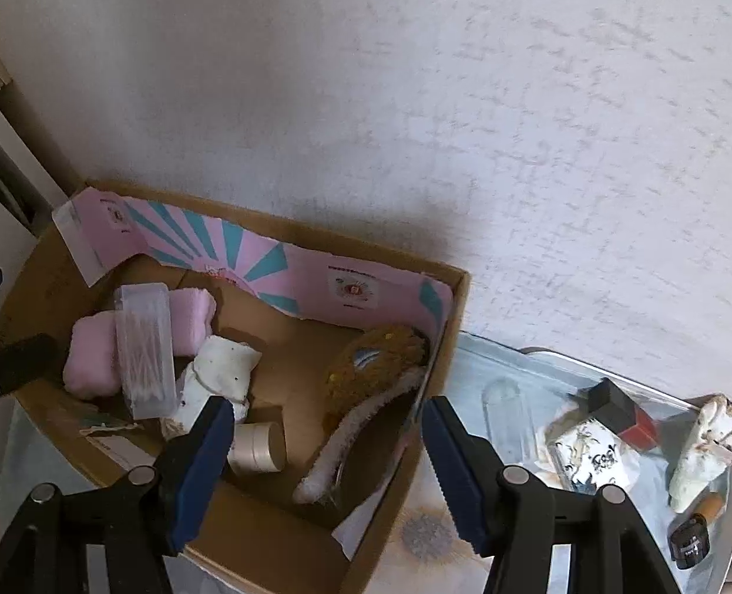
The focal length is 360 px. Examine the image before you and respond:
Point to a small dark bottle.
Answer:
(689, 535)

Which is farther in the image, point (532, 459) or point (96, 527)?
point (532, 459)

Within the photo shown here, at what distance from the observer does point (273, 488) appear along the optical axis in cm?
21.8

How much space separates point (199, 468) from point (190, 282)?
23.9cm

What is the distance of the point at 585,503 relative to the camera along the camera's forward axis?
0.065 meters

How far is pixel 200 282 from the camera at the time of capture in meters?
0.280

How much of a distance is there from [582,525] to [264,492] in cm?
21.4

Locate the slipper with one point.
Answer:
(373, 373)

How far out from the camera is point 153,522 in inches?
2.14

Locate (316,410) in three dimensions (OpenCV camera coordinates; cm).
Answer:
(-3.4, 7.9, 24.1)

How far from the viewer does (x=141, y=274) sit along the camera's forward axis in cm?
28.4

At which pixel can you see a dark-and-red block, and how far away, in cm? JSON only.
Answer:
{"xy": [619, 409], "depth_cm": 19.5}

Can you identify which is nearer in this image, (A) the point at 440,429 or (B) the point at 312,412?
(A) the point at 440,429

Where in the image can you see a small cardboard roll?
[261, 448]

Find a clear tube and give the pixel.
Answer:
(504, 421)

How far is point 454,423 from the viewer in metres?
0.094

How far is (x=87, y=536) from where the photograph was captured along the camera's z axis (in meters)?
0.047

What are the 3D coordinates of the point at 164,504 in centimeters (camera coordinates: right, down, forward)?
(-4.1, 4.4, 5.8)

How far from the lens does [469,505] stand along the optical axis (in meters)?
0.072

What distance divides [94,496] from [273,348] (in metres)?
0.206

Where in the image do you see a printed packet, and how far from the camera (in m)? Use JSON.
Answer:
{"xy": [592, 452], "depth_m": 0.196}

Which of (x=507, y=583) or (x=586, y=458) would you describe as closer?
(x=507, y=583)

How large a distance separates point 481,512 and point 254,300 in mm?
242
